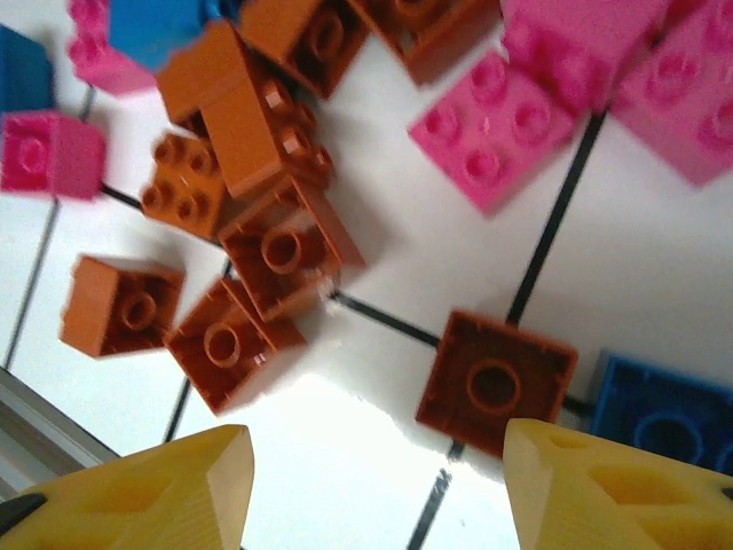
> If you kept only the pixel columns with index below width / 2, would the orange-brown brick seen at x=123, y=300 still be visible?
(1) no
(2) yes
(2)
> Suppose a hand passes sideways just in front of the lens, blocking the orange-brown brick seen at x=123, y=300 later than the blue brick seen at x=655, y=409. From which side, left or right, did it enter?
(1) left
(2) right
(2)
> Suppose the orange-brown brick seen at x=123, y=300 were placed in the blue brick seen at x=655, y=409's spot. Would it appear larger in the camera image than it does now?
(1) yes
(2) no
(1)
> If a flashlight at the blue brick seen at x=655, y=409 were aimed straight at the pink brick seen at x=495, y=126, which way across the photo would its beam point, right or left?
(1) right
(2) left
(2)
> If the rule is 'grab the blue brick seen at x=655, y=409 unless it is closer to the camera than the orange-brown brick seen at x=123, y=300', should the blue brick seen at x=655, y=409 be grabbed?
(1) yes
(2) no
(2)
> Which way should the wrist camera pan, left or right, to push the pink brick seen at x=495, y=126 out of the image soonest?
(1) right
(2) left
(2)
